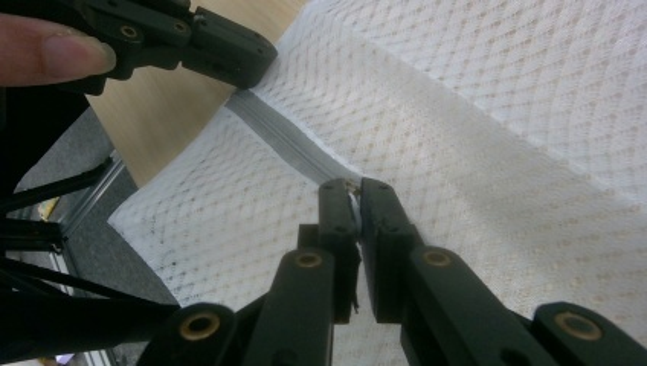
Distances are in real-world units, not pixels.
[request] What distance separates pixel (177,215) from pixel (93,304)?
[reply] 232 millimetres or so.
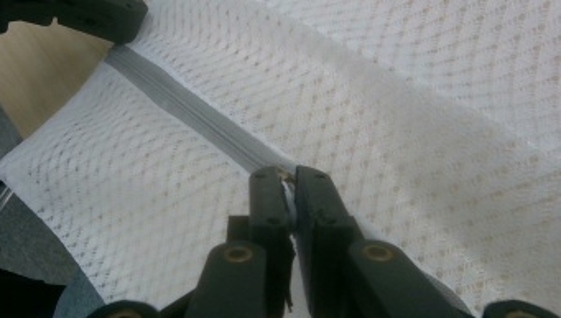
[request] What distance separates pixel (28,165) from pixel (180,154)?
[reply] 83 millimetres or so.
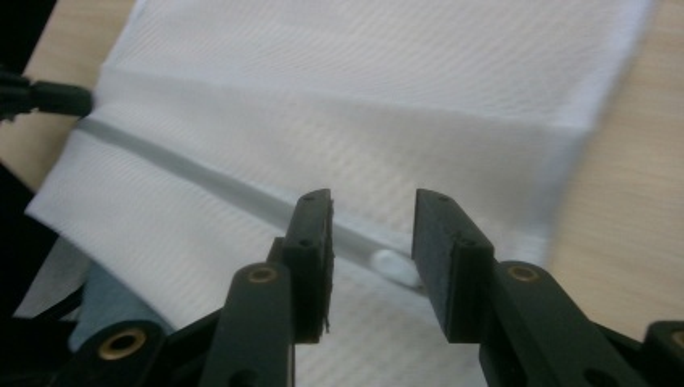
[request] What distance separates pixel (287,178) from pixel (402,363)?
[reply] 115 millimetres or so.
